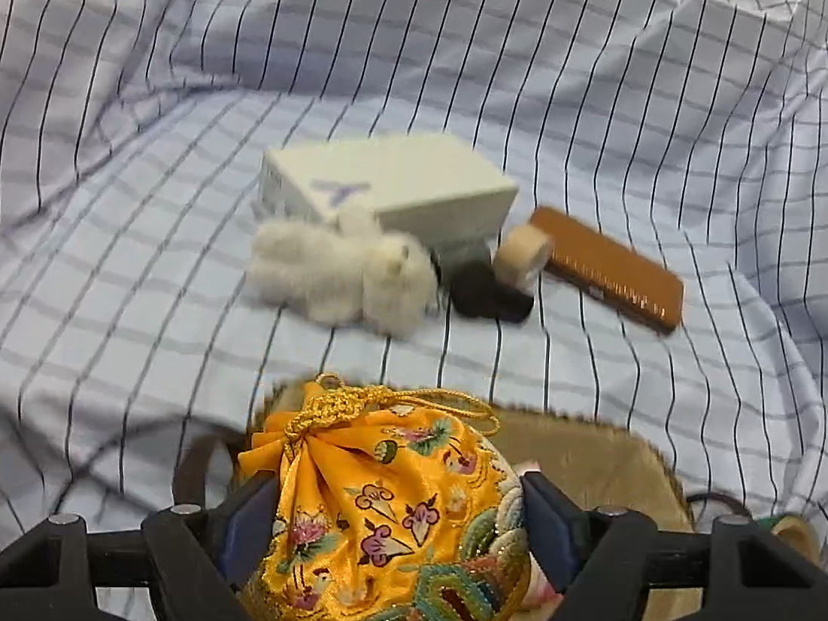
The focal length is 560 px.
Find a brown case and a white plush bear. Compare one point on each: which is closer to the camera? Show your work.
Brown case: pixel (595, 263), depth ~ 43.3 cm
White plush bear: pixel (370, 274), depth ~ 31.4 cm
Comparison: 31.4 < 43.3
Closer: white plush bear
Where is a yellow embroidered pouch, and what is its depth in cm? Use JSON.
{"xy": [399, 531], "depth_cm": 12.9}
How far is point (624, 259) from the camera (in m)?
0.446
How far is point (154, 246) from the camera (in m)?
0.354
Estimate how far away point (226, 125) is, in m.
0.464
